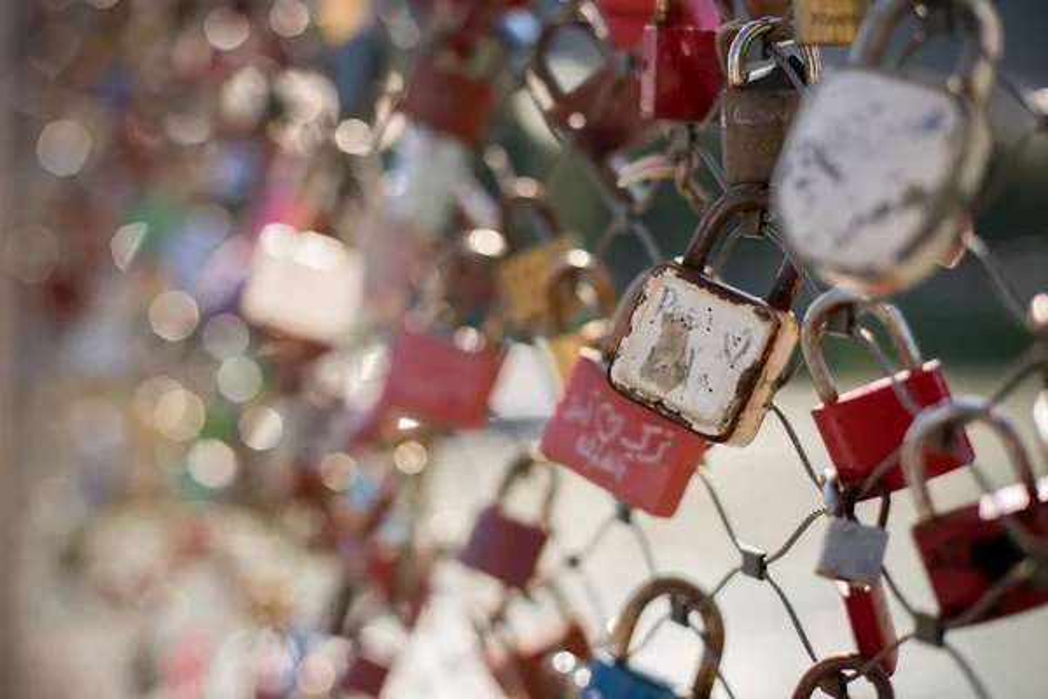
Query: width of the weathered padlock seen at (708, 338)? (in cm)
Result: I'd put it at 4.7 centimeters.
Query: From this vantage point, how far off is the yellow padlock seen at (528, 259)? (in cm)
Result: It's 81.7 centimeters away.
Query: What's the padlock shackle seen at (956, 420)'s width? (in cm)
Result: Somewhere near 3.0 centimeters.
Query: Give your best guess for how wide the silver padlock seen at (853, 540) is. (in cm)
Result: Just about 1.7 centimeters.
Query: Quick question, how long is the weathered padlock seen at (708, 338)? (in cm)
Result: 7.0 centimeters.
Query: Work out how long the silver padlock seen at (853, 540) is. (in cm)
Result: It measures roughly 2.8 centimeters.
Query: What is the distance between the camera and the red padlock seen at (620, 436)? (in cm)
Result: The red padlock seen at (620, 436) sits about 66.9 centimeters away.
